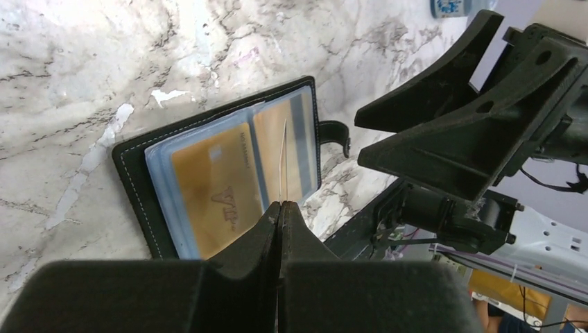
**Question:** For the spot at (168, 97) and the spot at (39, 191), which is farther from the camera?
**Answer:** The spot at (168, 97) lies farther out.

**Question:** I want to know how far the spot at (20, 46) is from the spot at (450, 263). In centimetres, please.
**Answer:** I get 95.3 cm.

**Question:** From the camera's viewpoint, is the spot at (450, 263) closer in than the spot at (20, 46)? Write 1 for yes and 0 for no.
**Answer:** 0

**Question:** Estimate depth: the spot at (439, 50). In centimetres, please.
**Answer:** 47.7 cm from the camera.

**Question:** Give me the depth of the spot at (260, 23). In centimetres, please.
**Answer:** Maybe 18.9 cm.

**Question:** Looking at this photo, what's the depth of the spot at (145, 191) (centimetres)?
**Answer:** Close to 14.8 cm.

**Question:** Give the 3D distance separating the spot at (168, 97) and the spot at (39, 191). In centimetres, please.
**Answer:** roughly 6.8 cm

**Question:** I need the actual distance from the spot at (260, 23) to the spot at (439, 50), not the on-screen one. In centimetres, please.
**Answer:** About 39.4 cm.

